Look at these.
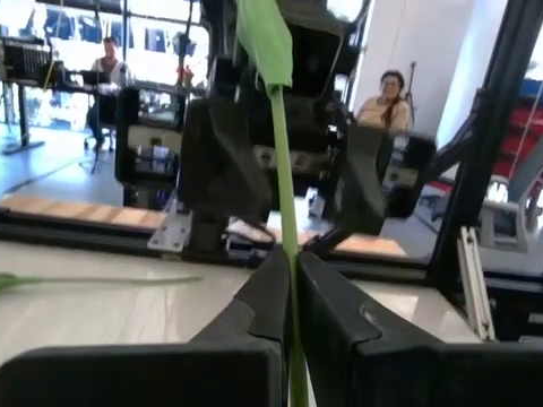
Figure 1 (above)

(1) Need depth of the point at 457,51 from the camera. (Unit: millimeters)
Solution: Approximately 3879 mm
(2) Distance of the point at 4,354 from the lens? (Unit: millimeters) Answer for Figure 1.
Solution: Approximately 314 mm
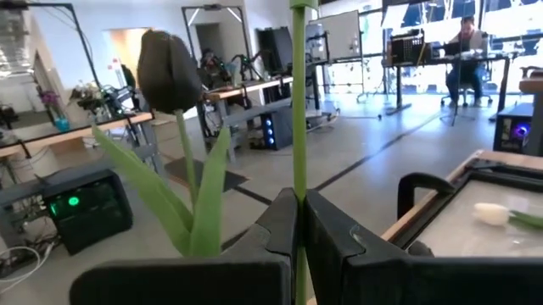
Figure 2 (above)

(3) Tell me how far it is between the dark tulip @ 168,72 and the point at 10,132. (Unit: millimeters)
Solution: Approximately 2848 mm
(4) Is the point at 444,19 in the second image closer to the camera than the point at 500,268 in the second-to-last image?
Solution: Nope
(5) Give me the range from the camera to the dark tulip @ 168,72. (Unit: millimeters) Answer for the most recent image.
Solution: Approximately 163 mm
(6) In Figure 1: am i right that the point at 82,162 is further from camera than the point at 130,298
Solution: Yep
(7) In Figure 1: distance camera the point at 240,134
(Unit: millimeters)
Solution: Approximately 175 mm
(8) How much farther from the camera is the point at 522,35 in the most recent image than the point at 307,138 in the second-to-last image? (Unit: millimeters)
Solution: 3095 mm
